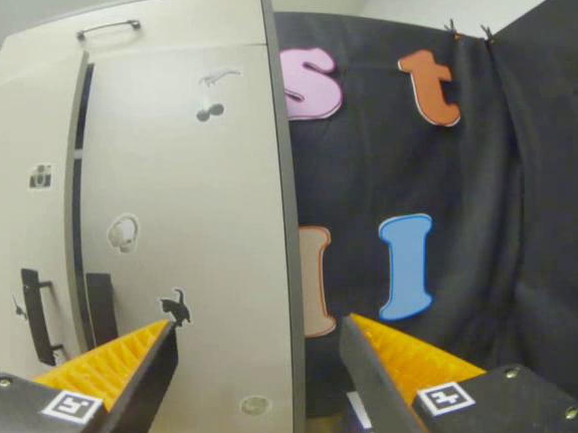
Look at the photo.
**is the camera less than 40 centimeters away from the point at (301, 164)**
No

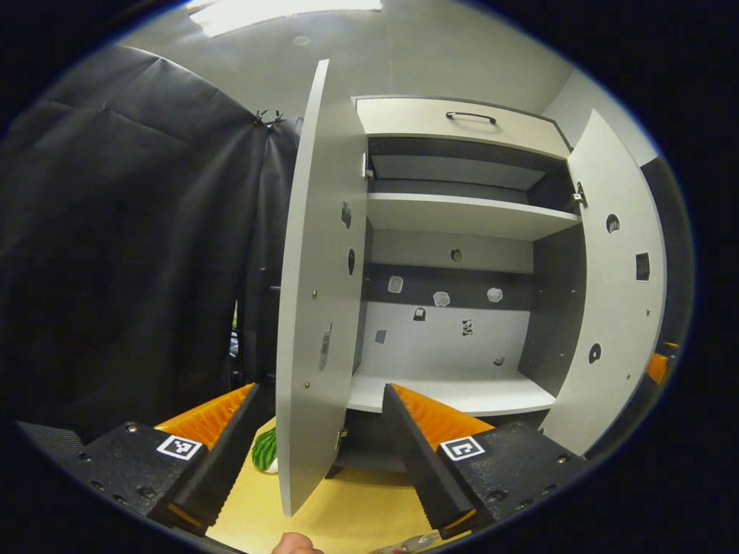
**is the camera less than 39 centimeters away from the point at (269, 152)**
No

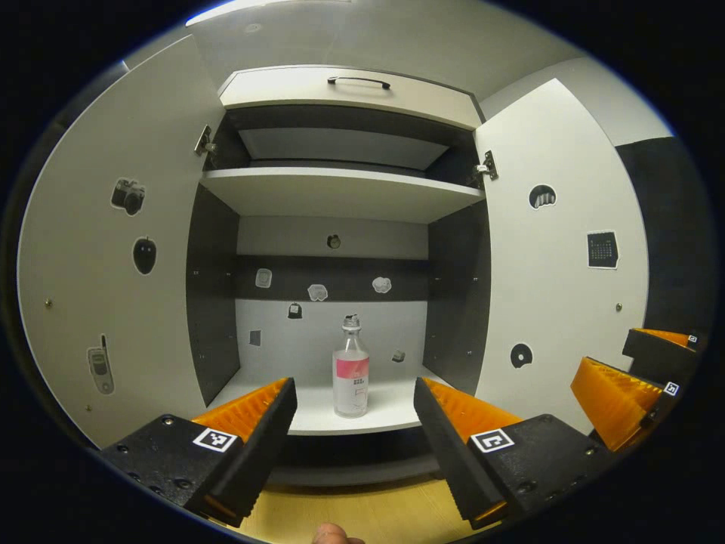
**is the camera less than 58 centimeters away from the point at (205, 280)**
Yes

